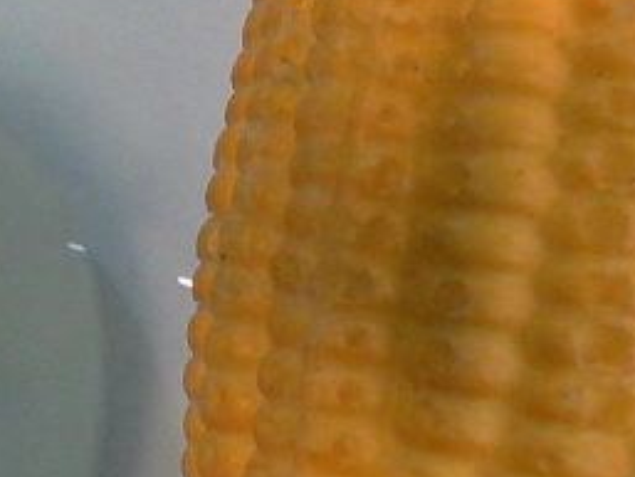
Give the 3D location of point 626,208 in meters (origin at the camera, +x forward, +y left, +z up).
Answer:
(0.068, -0.021, 0.002)

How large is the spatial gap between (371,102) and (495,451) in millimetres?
27

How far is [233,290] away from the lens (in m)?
0.081

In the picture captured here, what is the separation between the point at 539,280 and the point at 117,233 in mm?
299

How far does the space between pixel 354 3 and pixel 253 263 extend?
2.1cm

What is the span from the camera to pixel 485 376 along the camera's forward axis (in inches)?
2.62

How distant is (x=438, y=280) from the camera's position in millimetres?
69

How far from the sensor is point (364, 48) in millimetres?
75

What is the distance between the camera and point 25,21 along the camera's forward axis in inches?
16.86

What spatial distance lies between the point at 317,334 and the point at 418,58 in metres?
0.021

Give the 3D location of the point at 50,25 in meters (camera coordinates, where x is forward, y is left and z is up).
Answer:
(0.420, 0.109, 0.086)

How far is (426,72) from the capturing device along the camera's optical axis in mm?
72

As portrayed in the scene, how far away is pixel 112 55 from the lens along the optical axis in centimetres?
39.6

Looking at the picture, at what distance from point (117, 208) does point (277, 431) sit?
0.296 metres

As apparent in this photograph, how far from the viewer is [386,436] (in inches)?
2.68

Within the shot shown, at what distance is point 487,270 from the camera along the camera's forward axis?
68 mm

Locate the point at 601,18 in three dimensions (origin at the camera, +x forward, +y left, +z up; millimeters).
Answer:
(69, -19, 15)
